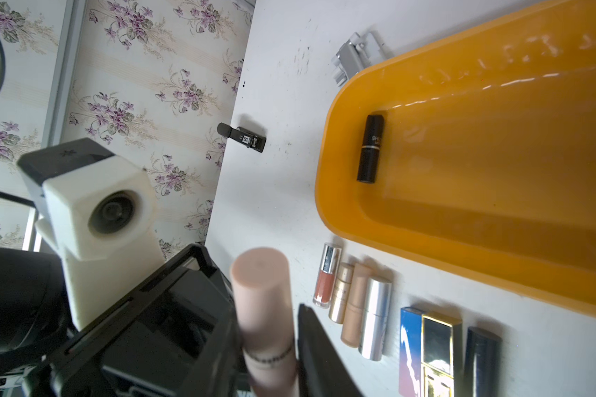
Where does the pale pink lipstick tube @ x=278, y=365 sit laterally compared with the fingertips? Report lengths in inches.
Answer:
0.2 inches right, approximately.
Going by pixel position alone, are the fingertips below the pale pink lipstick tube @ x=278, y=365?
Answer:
No.
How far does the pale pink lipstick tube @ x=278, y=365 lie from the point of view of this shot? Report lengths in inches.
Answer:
The pale pink lipstick tube @ x=278, y=365 sits about 3.2 inches away.
